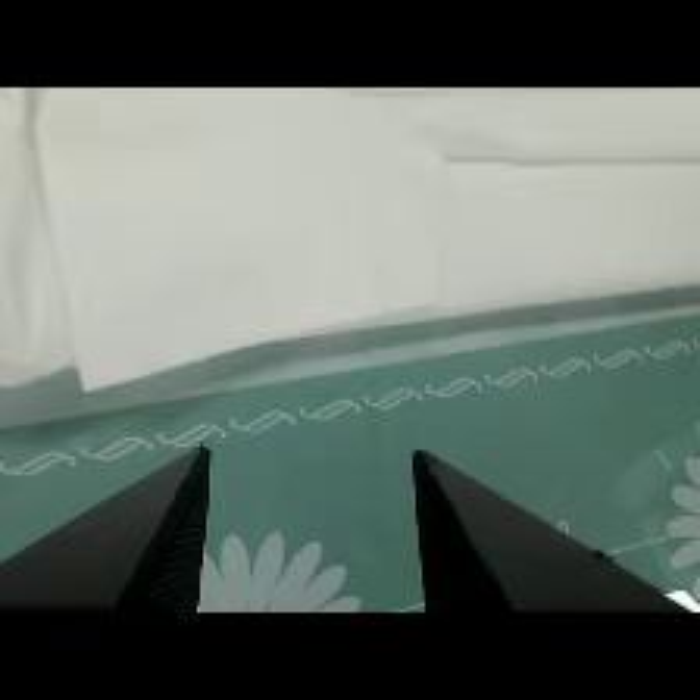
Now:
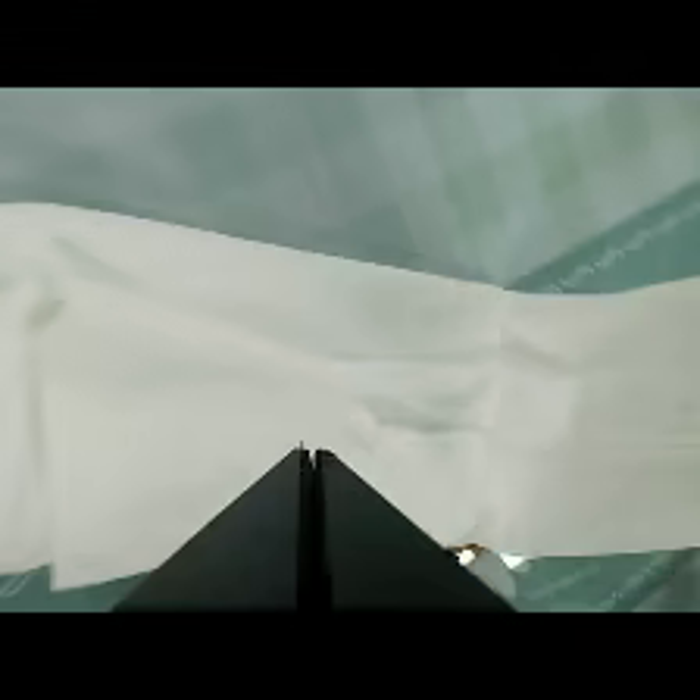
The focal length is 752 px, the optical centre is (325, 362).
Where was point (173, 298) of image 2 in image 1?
[543, 182]
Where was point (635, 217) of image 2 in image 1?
out of view
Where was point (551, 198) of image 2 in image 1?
out of view
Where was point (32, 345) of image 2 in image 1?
[417, 185]
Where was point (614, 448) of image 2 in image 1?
out of view
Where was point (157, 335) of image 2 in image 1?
[521, 214]
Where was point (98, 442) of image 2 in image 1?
[443, 297]
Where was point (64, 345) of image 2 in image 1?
[441, 194]
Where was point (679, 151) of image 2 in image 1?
out of view
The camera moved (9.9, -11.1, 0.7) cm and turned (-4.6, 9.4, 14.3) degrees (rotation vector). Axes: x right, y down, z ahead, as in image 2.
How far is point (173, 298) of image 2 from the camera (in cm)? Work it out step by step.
Match in image 1: (543, 182)
Lens distortion: small
Without the rotation = (543, 182) rotated by (4.6, -9.4, -14.3) degrees = (361, 90)
Shift in y = 90 - 298 = -208 px
Pixels from centre = 90 - 362 = -272 px
Depth = (focal length * move down - pixels from centre * move ahead) / shift = (752 * (-11.1) - (-272) * 0.7) / (-208) = (-8347.2 - (-190.4)) / (-208) = -8156.8 / (-208) = 39.2 cm
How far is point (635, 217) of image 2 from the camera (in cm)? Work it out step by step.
Match in image 1: out of view, so can't triangulate
Estimated depth ~ 56.0 cm
